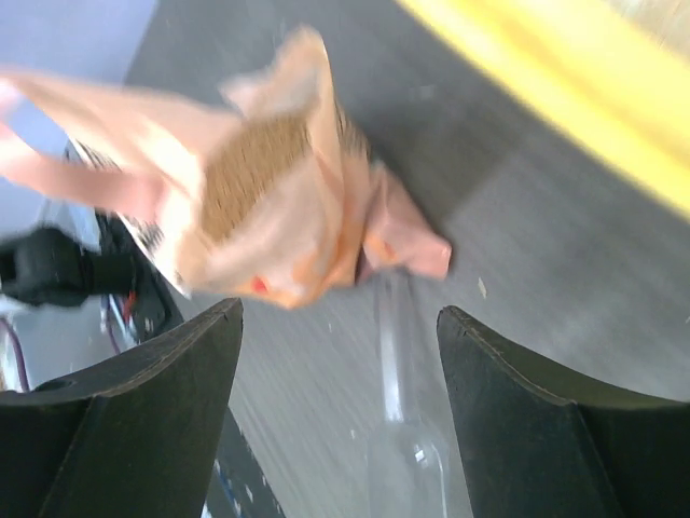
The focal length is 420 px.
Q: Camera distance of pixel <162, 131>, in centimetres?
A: From where the picture was taken, pixel <162, 131> is about 17.9 cm away.
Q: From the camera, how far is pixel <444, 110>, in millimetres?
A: The estimated depth of pixel <444, 110> from the camera is 326 mm.
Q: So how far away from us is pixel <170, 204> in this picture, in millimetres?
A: Pixel <170, 204> is at a depth of 193 mm.
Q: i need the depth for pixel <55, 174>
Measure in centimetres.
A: Pixel <55, 174> is at a depth of 16.1 cm.
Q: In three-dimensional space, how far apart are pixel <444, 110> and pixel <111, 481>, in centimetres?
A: Taking depth into account, pixel <444, 110> and pixel <111, 481> are 31.9 cm apart.
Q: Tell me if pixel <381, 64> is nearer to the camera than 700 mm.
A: Yep.
